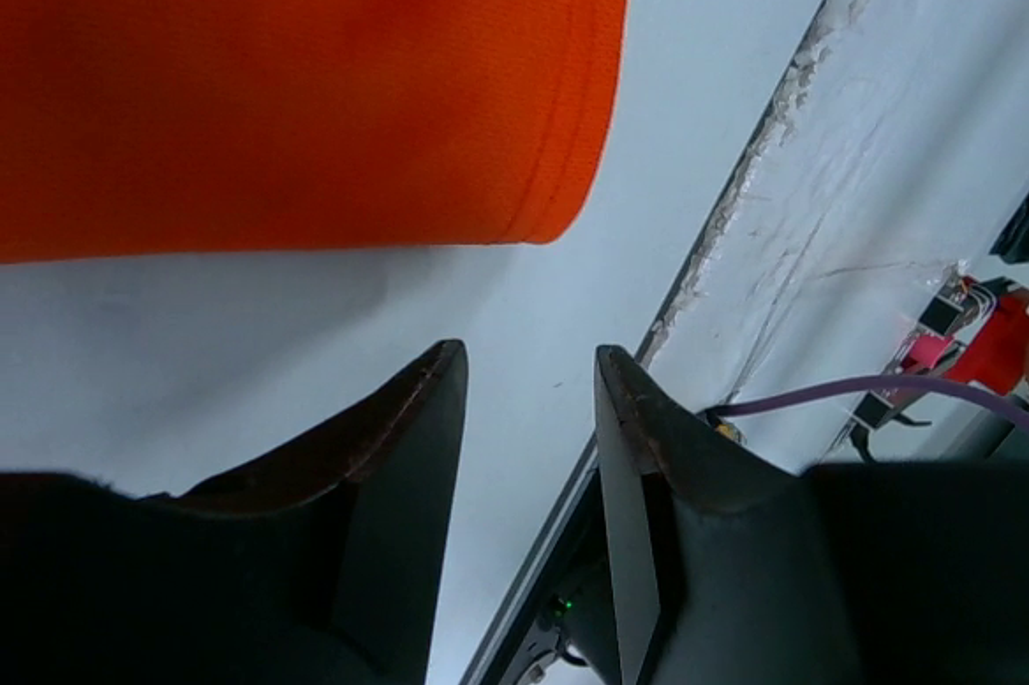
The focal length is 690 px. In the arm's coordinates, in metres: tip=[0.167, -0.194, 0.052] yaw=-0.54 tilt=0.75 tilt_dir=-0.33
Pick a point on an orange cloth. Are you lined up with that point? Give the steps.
Orange cloth: pixel (272, 48)
Where the gripper would land if it went straight down: (441, 280)
Offset right in the picture: about -0.029 m
Offset up in the picture: about 0.071 m
Picture right, in the arm's axes = (cos(yaw), sin(yaw)) = (cos(-0.54), sin(-0.54)) = (0.858, -0.514)
Picture up, in the arm's axes = (-sin(yaw), cos(yaw)) = (0.514, 0.858)
Move = offset right * picture right + offset up * picture up = -0.029 * (0.858, -0.514) + 0.071 * (0.514, 0.858) = (0.012, 0.076) m
New position = tip + move = (0.167, -0.194) + (0.012, 0.076) = (0.179, -0.118) m
Length of the move = sqrt(0.012^2 + 0.076^2) = 0.077 m
Lined up (within 0.02 m)? 0.077 >= 0.02, so no
